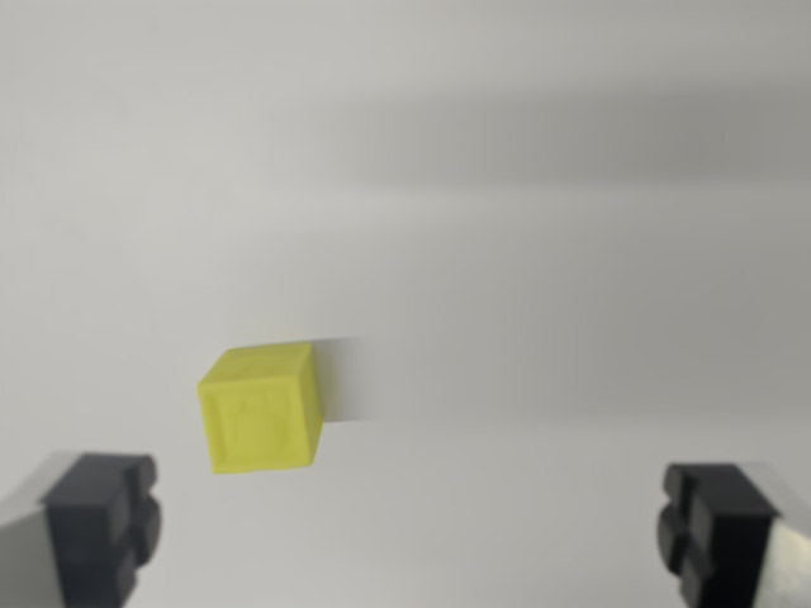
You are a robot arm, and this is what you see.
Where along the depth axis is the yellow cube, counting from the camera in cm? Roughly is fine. Looks like 35 centimeters.
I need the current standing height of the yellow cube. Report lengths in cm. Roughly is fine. It stands 5 centimeters high.
